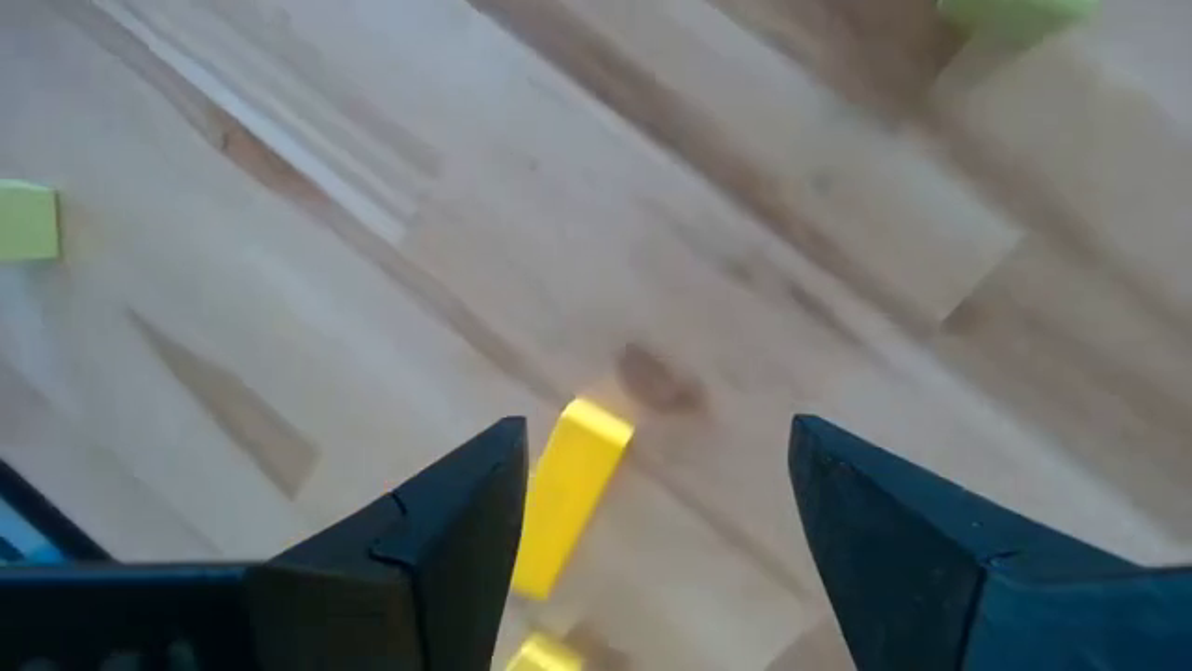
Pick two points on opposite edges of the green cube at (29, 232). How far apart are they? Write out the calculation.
Real size ≈ 3.3 cm
Edge pixels: (29, 183), (29, 260)
Size in the image = 260 − 183 = 77 px
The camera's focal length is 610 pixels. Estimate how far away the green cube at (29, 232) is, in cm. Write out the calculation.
Distance from the camera = focal length × real size / size in the image = 610 × 3.3 / 77 = 26.1 cm
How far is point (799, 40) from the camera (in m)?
0.18
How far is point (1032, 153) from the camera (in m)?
0.17
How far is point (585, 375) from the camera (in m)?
0.22
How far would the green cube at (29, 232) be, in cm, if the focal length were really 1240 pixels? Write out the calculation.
Distance from the camera = focal length × real size / size in the image = 1240 × 3.3 / 77 = 53.1 cm
